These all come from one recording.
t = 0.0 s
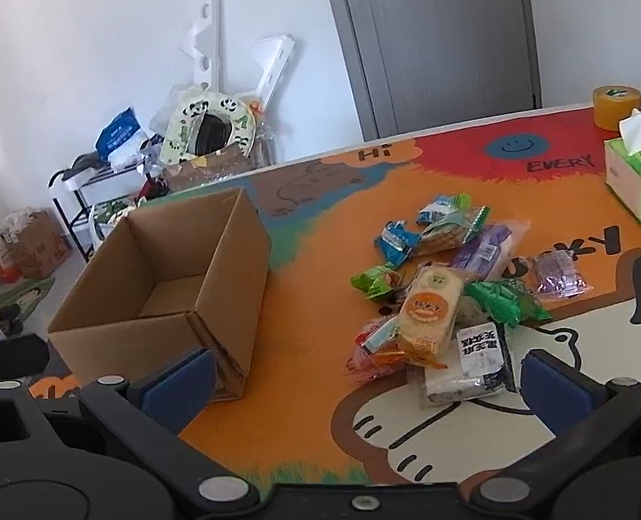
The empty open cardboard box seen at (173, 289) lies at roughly 53.6 cm from the camera.
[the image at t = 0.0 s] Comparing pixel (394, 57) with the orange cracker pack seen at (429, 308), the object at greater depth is pixel (394, 57).
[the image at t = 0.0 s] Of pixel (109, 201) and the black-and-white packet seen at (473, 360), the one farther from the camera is pixel (109, 201).
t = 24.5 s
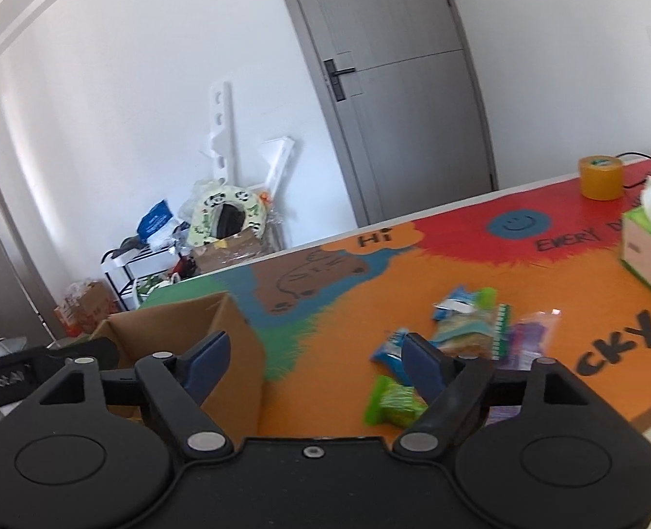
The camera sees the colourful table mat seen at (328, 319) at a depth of 40.4 cm.
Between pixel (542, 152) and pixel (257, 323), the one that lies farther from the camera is pixel (542, 152).
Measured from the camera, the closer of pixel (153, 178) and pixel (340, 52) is pixel (340, 52).
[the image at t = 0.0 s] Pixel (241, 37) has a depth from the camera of 193.3 cm.
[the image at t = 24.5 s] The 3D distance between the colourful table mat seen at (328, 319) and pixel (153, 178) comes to 194.6 cm.
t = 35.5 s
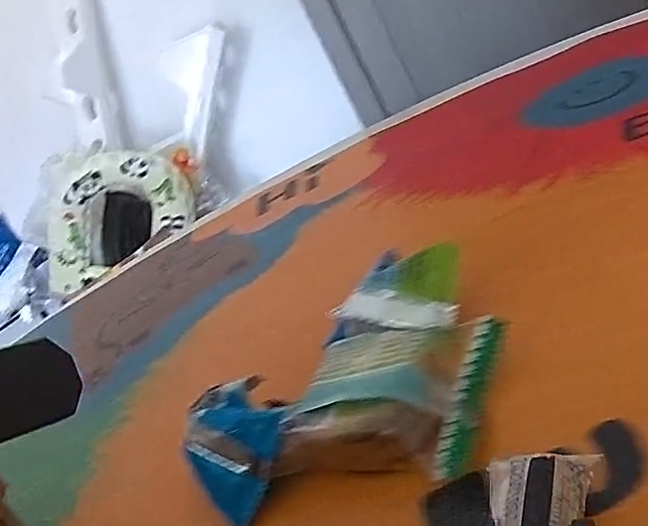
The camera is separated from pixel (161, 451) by 31.8 cm.
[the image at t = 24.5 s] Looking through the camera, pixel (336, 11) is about 153.2 cm away.
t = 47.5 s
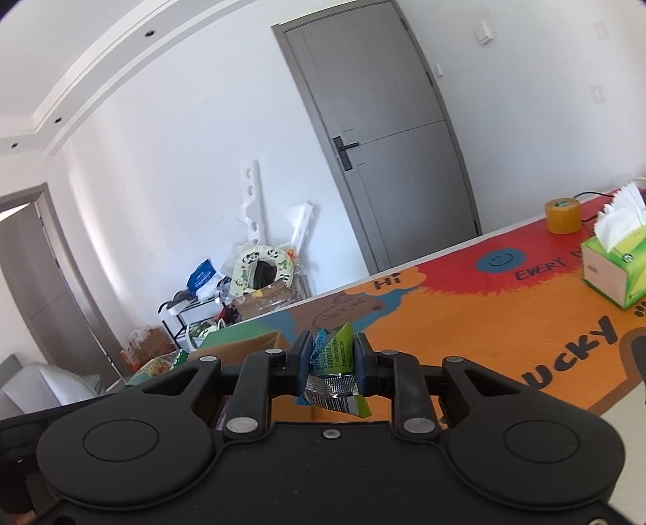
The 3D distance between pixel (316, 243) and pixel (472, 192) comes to 112.0 cm.
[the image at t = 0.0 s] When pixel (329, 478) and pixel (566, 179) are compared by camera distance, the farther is pixel (566, 179).
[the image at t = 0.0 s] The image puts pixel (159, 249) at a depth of 53.2 cm.
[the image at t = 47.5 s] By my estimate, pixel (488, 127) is 126.8 cm from the camera.
